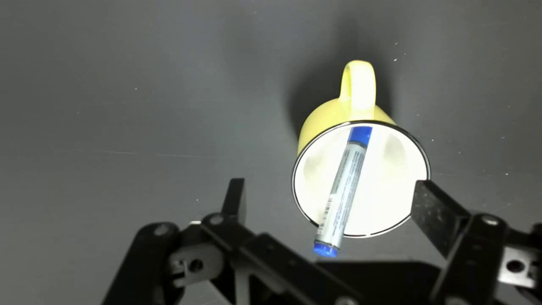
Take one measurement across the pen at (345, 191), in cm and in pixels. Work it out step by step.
Real size ≈ 1.6 cm
Endpoints: (332, 187), (354, 194)
Apparent size = √((354 - 332)² + (194 - 187)²) = 23 px
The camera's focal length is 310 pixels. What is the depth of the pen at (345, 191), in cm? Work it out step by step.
Depth = focal length × real size / apparent size = 310 × 1.6 / 23 = 21.6 cm
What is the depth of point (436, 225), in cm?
13.7
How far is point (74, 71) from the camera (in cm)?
30.0
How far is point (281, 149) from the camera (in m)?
0.314
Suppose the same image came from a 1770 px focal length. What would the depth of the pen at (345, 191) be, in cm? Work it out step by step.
Depth = focal length × real size / apparent size = 1770 × 1.6 / 23 = 123.1 cm
